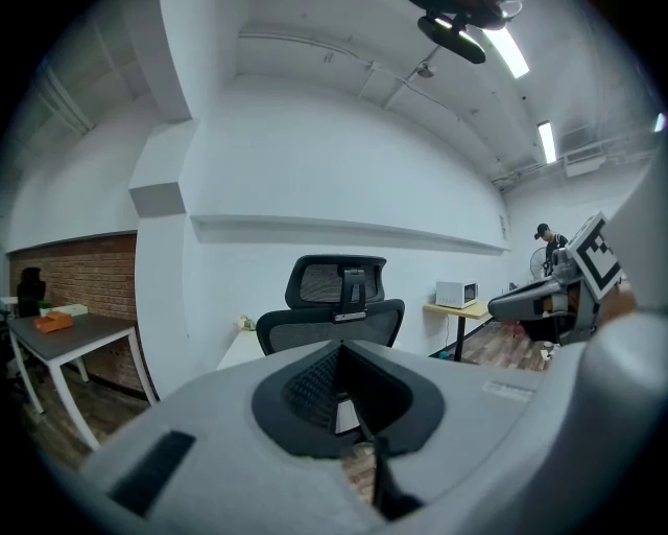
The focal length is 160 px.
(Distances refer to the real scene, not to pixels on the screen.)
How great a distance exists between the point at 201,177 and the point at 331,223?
3.239 ft

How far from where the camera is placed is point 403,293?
141.1 centimetres

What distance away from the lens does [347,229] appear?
1.234 metres

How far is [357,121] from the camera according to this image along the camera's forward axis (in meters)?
1.248

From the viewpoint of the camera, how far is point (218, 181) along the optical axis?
0.834 metres

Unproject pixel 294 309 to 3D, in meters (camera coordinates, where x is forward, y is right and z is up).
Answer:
(0.428, -0.120, -0.125)

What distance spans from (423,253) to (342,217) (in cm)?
96.9

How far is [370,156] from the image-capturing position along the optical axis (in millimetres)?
1256

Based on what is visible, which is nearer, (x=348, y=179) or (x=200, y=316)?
(x=200, y=316)

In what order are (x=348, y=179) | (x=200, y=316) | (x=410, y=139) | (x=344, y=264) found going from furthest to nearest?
(x=410, y=139) > (x=348, y=179) > (x=200, y=316) > (x=344, y=264)

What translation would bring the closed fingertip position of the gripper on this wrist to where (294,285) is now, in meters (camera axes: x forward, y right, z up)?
(0.350, -0.135, -0.007)

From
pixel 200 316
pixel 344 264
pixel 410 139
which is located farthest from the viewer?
pixel 410 139

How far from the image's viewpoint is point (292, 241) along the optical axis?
1.091 m

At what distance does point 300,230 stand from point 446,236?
1.587 meters

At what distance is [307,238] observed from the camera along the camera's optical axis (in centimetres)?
112.7

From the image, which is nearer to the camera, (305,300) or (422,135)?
(305,300)

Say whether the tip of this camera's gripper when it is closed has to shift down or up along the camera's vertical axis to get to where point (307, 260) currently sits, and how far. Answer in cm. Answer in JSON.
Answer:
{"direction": "up", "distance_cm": 6.7}

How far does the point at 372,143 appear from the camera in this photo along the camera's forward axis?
1280mm

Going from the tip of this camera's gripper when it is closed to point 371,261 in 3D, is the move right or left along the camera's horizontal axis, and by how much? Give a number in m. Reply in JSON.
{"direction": "right", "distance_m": 0.090}

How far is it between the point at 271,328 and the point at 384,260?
39.0cm

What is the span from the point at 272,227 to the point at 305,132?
85.8cm

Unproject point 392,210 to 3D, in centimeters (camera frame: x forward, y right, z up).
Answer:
(129.3, 48.6, 48.2)

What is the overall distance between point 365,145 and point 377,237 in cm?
88.5

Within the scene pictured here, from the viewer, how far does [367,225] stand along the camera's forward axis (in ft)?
3.990

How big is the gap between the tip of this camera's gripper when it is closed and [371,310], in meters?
0.406

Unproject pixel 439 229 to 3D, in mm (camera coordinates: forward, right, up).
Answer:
(1518, 1117, 395)

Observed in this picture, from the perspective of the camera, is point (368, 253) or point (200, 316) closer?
point (200, 316)
